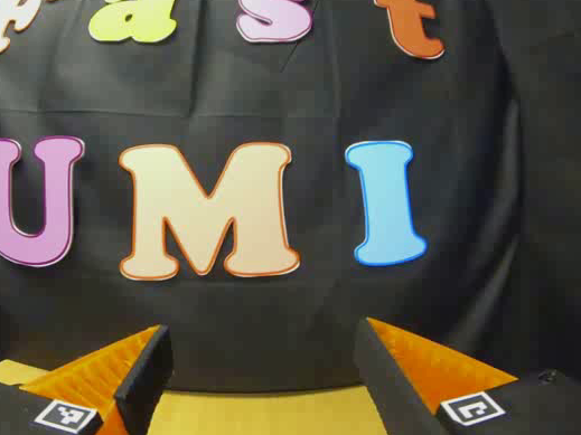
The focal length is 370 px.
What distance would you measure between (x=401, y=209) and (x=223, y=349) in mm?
489

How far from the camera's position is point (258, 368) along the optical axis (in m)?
0.696

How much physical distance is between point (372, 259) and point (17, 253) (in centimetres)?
73.9

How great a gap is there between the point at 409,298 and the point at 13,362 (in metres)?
0.945

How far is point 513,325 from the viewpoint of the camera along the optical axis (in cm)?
70.3

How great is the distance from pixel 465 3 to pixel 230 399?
4.550 feet

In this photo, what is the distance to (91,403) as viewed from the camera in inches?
3.15

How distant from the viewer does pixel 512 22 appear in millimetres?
807

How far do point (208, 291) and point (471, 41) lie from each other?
3.354 ft

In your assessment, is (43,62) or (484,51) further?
(484,51)

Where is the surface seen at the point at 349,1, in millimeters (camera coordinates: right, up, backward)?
(167, 616, -751)

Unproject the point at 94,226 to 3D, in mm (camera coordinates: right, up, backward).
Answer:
(-375, -31, -620)

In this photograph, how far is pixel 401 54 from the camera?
0.768m

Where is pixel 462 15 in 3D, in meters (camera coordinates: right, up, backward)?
(0.551, 0.669, -0.836)

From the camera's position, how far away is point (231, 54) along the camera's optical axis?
694 millimetres

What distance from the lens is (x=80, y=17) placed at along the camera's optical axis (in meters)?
0.628

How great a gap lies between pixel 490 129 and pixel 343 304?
593mm

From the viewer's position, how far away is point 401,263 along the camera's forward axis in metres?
0.727

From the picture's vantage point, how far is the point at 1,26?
592 mm
